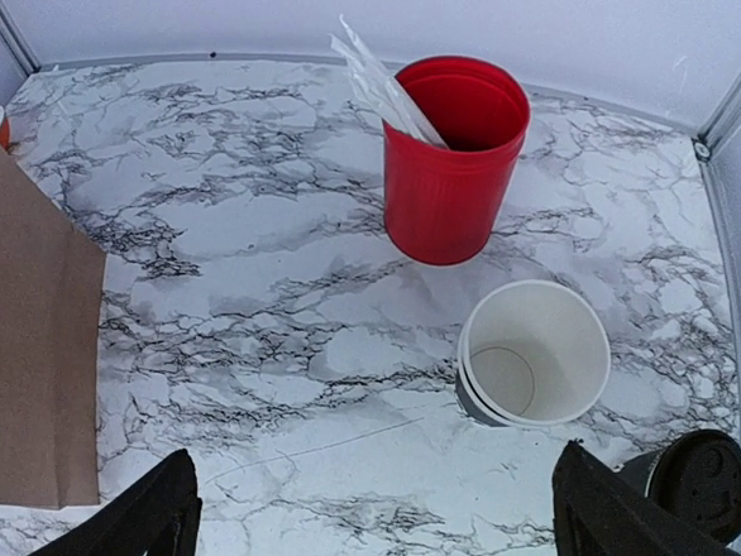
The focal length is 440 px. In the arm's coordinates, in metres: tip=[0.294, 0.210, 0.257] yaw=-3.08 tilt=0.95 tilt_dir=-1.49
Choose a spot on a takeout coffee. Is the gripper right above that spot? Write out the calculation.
Takeout coffee: at (701, 475)
Spot straight below the gripper: (382, 477)
Offset right in the picture ≈ 0.198 m
Offset up in the picture ≈ -0.026 m
Picture right, in the arm's axes = (cos(yaw), sin(yaw)) = (cos(-3.08), sin(-3.08)) = (-0.998, -0.062)
Picture up, in the arm's axes = (-sin(yaw), cos(yaw)) = (0.062, -0.998)
Move = offset right × picture right + offset up × picture up = 0.198 × (-0.998, -0.062) + (-0.026) × (0.062, -0.998) = (-0.199, 0.014) m
Goal = tip + move = (0.294, 0.210) + (-0.199, 0.014) = (0.095, 0.224) m
Length of the move = √((-0.199)² + 0.014²) = 0.199 m
Lined up (within 0.02 m)? 0.199 ≥ 0.02, so no
